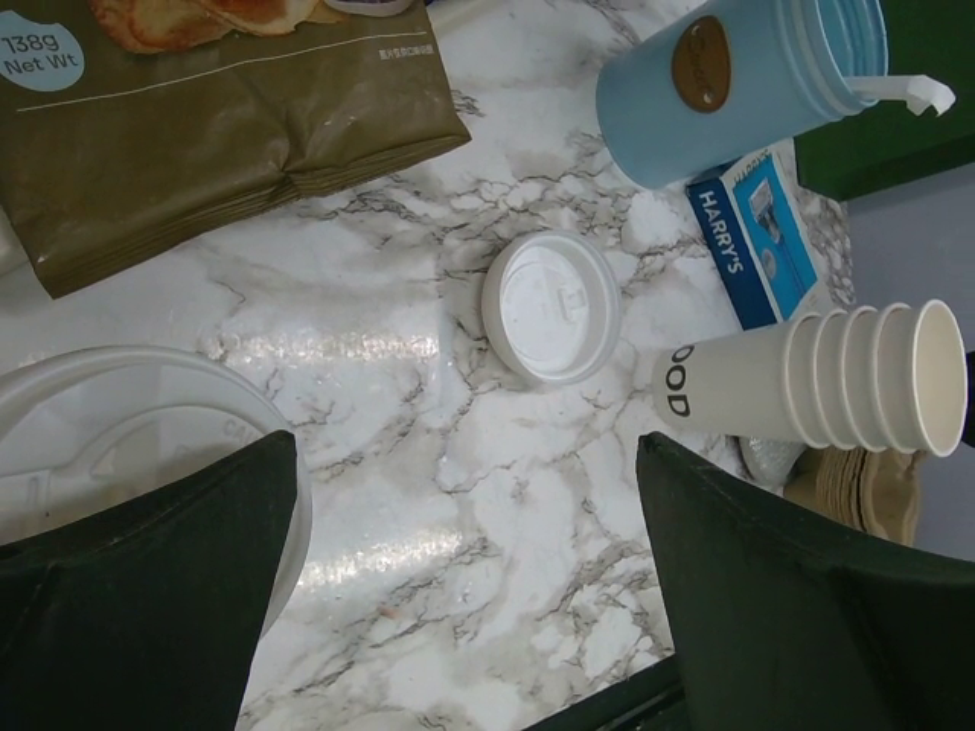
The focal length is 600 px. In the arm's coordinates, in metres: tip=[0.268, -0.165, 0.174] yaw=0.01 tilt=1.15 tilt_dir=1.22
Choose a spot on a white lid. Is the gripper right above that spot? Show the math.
White lid: at (102, 425)
Going straight down, the gripper lands at: (262, 454)
Offset right in the image: about -0.075 m
Offset up in the image: about 0.004 m
Image right, in the arm's axes = (cos(yaw), sin(yaw)) = (cos(0.01), sin(0.01)) = (1.000, 0.010)
Image up, in the arm's axes = (-sin(yaw), cos(yaw)) = (-0.010, 1.000)
Move = offset right * image right + offset up * image up = -0.075 * (1.000, 0.010) + 0.004 * (-0.010, 1.000) = (-0.075, 0.003) m
Target = tip + move = (0.268, -0.165) + (-0.075, 0.003) = (0.193, -0.162) m
Length of the move = sqrt((-0.075)^2 + 0.003^2) = 0.075 m
Lined up (within 0.02 m)? 0.075 >= 0.02, so no
